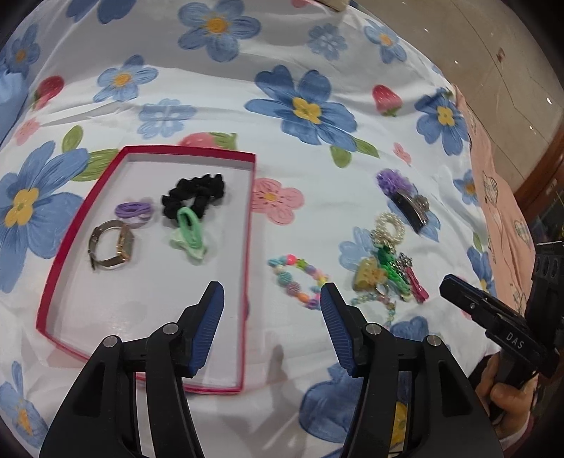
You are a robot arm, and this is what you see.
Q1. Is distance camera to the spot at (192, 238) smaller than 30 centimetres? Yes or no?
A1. yes

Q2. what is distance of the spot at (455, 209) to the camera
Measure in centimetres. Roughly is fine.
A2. around 46 centimetres

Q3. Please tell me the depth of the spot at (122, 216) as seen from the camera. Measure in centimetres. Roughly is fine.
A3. around 20 centimetres

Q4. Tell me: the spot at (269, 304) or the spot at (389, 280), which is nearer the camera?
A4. the spot at (269, 304)

